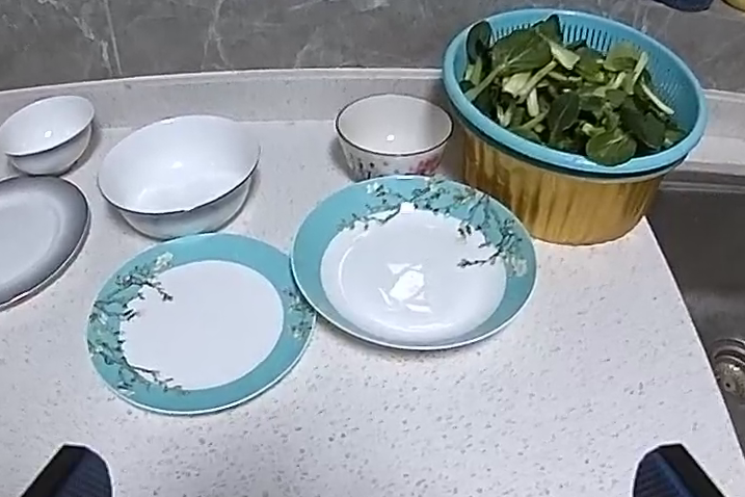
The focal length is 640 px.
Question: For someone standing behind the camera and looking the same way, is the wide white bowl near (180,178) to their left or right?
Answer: left

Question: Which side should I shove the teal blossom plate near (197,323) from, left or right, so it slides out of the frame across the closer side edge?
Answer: right

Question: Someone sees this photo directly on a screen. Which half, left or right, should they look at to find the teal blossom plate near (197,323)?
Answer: left

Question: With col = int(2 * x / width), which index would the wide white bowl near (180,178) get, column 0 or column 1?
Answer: column 0

